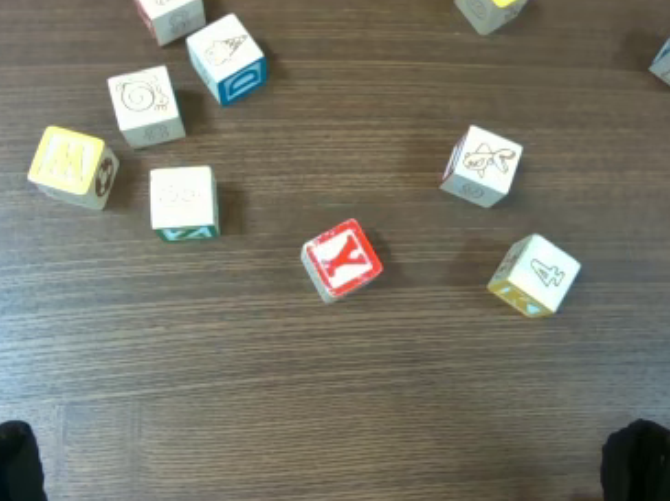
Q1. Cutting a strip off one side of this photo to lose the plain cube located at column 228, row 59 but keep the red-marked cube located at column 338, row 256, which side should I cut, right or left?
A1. Left.

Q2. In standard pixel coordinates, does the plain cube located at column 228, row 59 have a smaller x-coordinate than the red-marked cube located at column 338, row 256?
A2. Yes.

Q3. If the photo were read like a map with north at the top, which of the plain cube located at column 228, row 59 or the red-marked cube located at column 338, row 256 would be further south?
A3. The red-marked cube.

